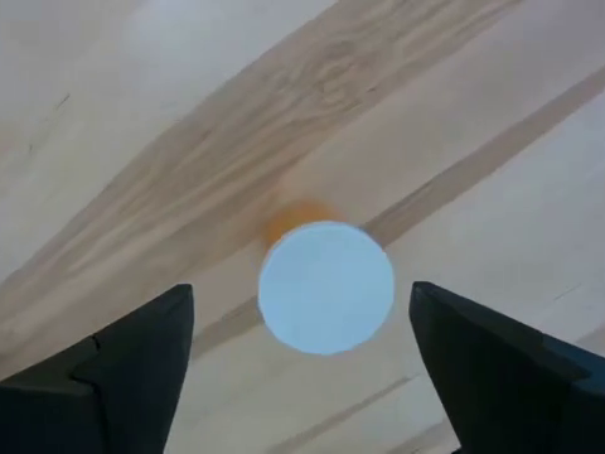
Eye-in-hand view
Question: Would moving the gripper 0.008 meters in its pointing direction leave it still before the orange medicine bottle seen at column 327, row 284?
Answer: Yes.

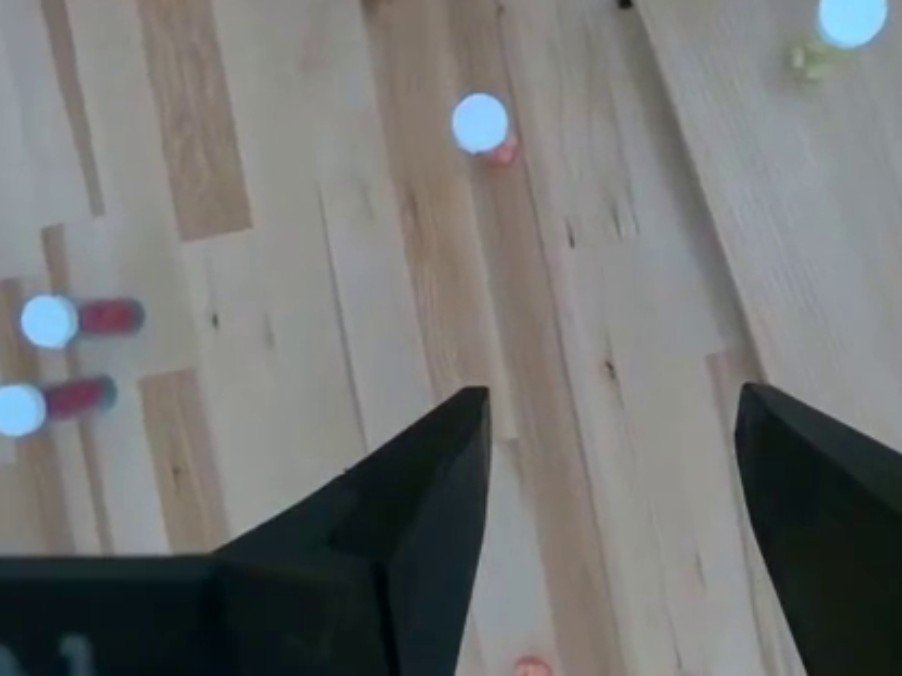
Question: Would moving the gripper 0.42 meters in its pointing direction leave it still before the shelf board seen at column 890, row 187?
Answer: No.

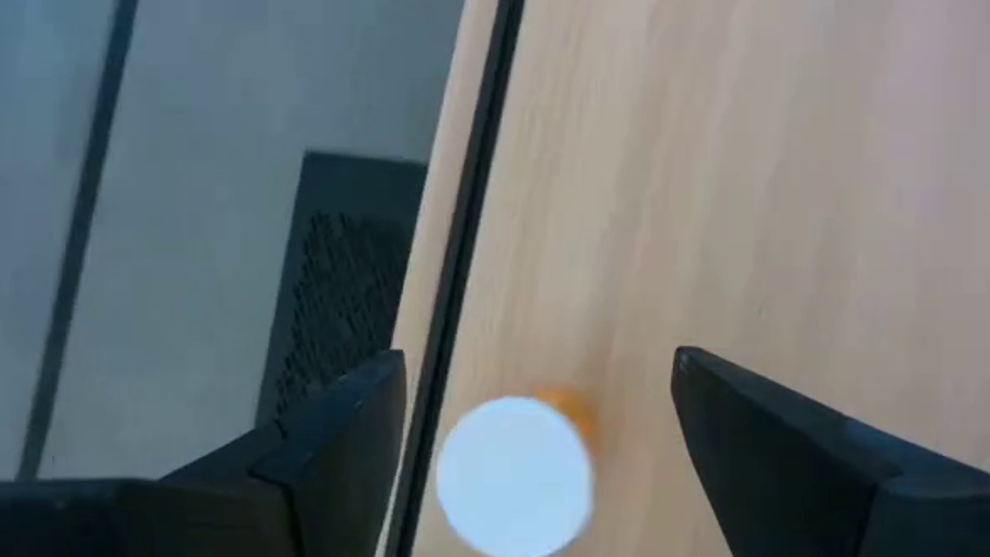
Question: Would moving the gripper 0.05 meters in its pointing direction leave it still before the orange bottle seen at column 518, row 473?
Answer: No.

